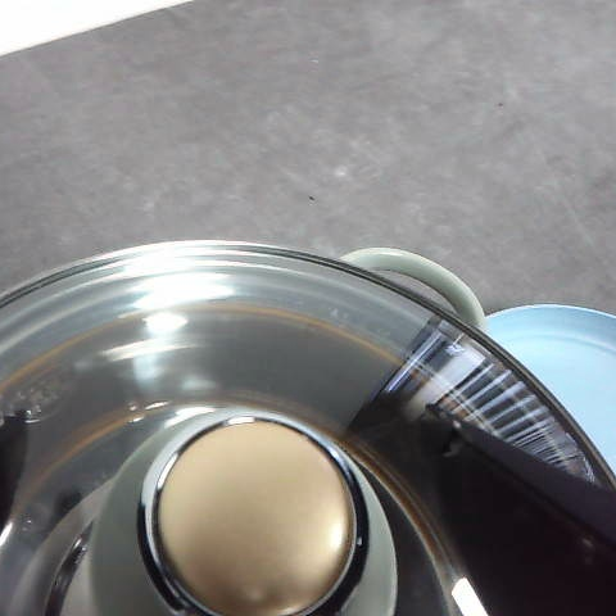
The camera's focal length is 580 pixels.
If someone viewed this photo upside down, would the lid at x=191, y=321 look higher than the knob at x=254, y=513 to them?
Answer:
no
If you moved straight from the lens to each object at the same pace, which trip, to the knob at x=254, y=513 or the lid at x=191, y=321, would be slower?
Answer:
the lid
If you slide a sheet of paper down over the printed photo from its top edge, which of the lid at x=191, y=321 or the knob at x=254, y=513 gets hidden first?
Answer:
the lid
